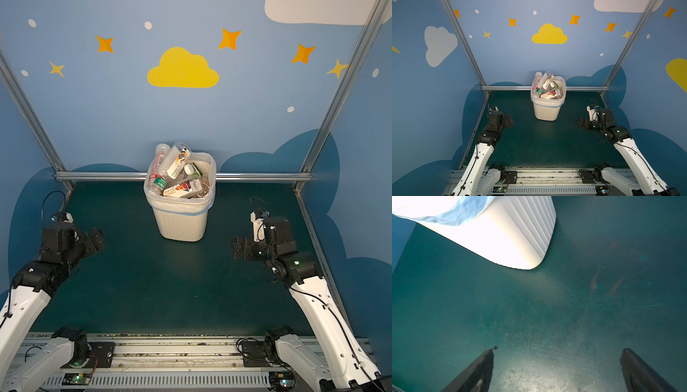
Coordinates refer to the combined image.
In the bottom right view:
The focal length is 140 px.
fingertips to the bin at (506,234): 195 mm
